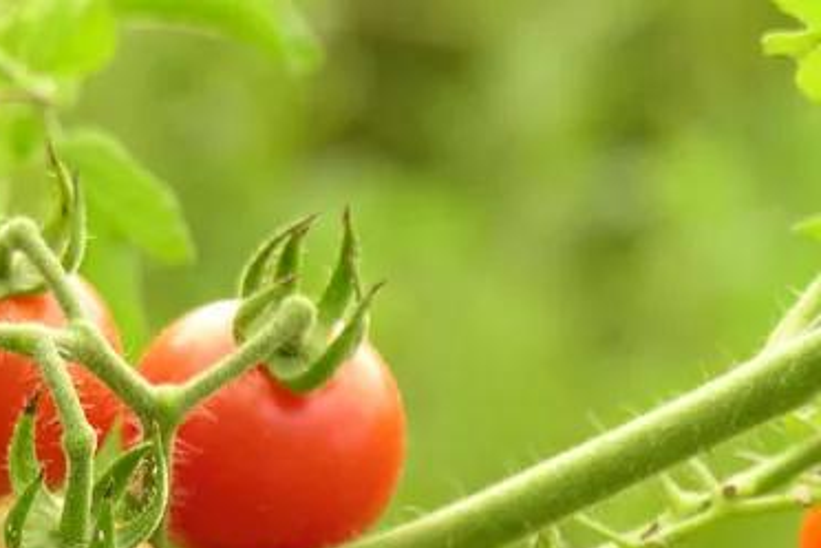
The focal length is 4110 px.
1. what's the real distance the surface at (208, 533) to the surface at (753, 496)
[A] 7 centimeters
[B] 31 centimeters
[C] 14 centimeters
A
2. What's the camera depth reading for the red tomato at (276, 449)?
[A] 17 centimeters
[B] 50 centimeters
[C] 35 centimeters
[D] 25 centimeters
B
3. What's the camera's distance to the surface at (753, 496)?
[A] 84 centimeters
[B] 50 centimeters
B
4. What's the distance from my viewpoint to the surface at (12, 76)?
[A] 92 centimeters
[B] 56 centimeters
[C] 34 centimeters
B
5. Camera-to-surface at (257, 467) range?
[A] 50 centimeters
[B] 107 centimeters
A
